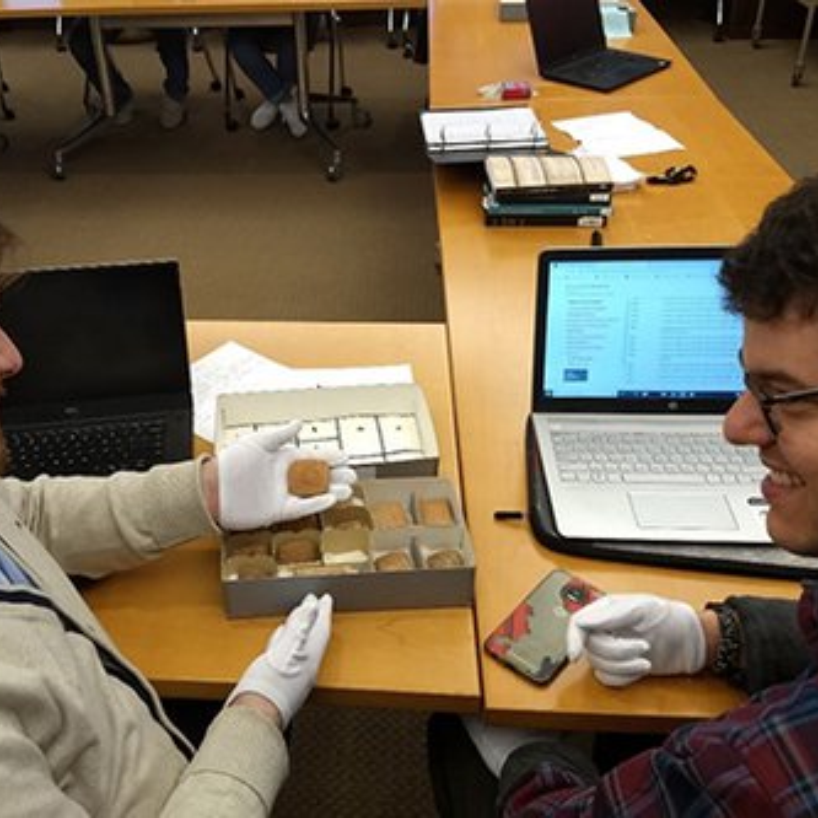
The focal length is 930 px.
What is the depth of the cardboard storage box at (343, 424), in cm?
139.1
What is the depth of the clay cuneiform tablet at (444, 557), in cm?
114.7
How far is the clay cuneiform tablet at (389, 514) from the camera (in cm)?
121.1
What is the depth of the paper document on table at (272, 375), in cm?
156.7
